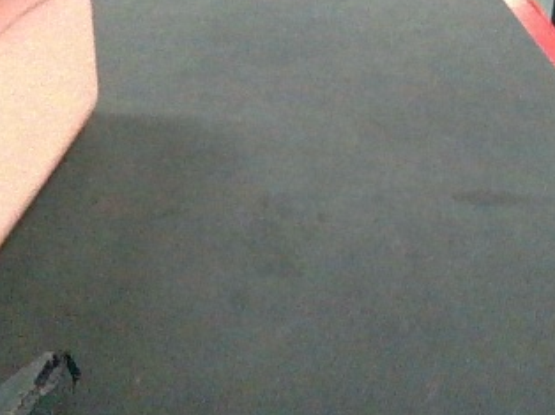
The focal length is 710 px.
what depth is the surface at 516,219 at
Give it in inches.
15.6 inches
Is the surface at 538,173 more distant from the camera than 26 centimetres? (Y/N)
Y
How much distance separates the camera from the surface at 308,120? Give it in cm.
51.4 centimetres
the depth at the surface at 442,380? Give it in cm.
29.4 centimetres
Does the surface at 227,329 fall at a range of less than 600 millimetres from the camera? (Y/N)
Y
